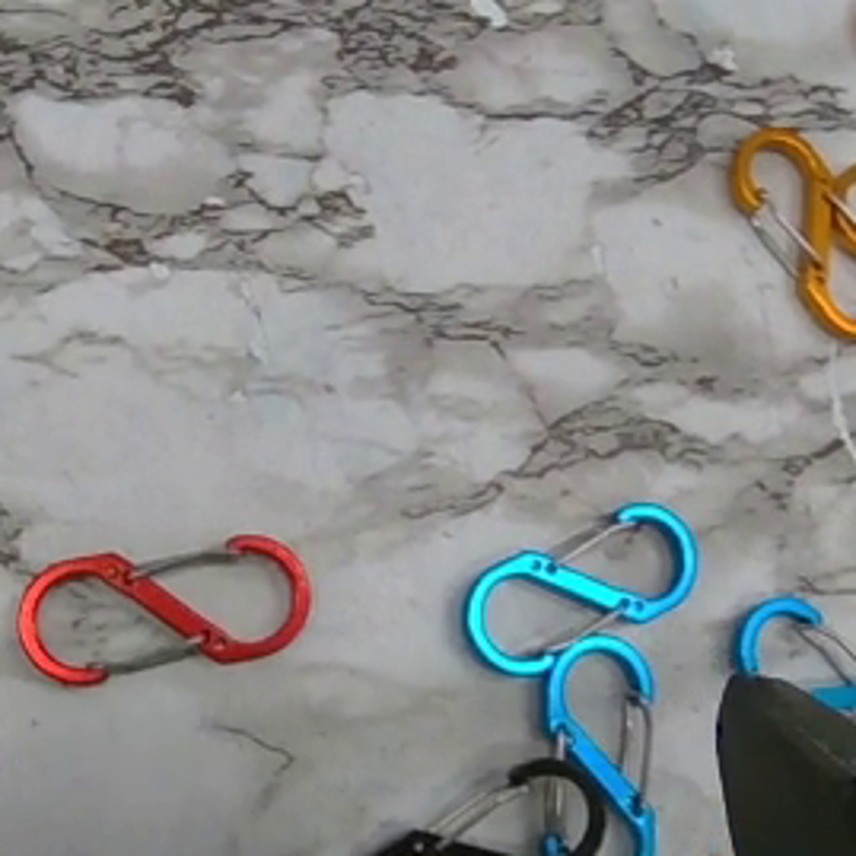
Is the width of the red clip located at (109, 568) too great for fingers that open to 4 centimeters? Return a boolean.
False
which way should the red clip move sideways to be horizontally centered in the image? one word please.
Right
